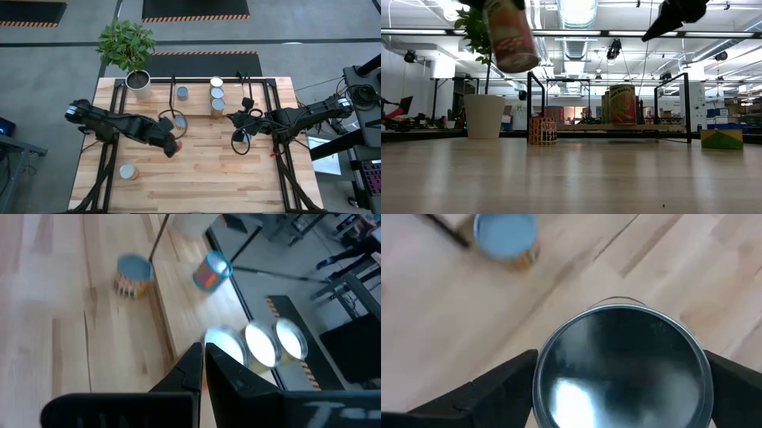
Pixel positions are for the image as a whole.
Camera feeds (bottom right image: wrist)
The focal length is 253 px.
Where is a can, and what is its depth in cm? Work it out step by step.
Location: (621, 378)
Endpoints: (533, 378), (712, 378)
Span in pixels = 712 − 533 = 179 px
True span ≈ 6.6 cm
Distance = focal length × true span ÷ span in pixels = 253 × 6.6 ÷ 179 = 9.3 cm
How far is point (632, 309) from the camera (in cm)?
9.3
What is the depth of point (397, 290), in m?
0.295
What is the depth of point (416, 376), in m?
0.292
